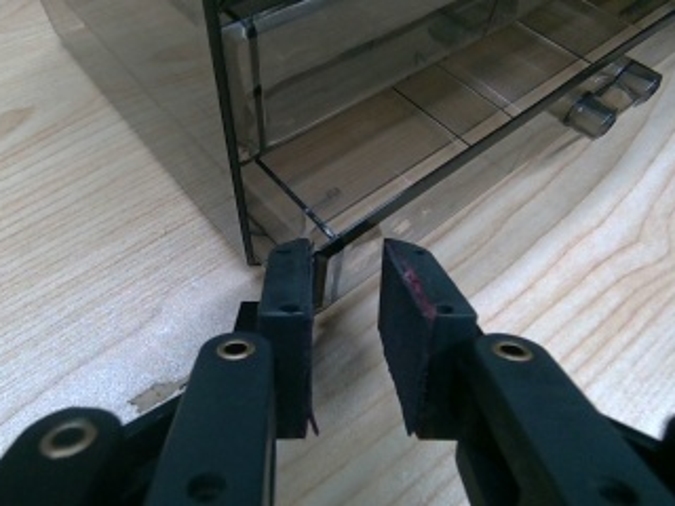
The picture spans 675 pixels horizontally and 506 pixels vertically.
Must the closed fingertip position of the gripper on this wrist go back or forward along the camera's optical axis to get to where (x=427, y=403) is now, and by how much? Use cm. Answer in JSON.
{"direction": "back", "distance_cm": 3.4}

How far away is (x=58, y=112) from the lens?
0.626 feet

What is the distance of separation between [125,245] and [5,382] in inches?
2.38

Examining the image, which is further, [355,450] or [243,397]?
[355,450]

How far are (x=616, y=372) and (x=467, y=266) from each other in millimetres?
61

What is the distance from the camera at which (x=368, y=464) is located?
5.60 inches

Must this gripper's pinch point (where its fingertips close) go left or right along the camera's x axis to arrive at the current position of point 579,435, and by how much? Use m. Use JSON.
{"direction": "right", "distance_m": 0.028}

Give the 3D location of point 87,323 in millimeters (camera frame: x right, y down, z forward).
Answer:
(-73, 21, 129)

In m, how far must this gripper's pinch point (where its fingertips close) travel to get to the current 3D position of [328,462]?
0.059

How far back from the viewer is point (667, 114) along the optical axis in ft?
0.773

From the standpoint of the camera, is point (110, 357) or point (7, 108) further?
point (7, 108)

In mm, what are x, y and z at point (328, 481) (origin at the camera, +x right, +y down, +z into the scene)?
(-3, 66, 132)

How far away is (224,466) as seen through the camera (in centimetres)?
4.9

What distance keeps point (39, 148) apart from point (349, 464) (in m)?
0.163

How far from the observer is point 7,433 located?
0.099 m

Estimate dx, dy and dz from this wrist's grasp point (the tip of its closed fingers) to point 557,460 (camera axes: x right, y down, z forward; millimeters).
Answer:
(24, 15, -62)

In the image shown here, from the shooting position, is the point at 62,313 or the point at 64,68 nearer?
the point at 62,313

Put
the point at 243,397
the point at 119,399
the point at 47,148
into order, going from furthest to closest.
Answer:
1. the point at 47,148
2. the point at 119,399
3. the point at 243,397

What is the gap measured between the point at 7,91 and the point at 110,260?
4.15 inches

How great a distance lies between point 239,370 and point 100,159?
15.3 cm

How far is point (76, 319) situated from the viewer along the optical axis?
128mm

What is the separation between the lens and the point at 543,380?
66 mm

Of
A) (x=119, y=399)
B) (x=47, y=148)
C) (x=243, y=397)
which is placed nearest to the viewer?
(x=243, y=397)

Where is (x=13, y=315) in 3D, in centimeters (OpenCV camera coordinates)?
(-9.0, 1.7, 11.9)

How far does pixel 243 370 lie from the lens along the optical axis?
6.6 centimetres

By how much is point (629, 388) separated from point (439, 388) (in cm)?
11.8

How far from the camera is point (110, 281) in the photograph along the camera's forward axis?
0.468 ft
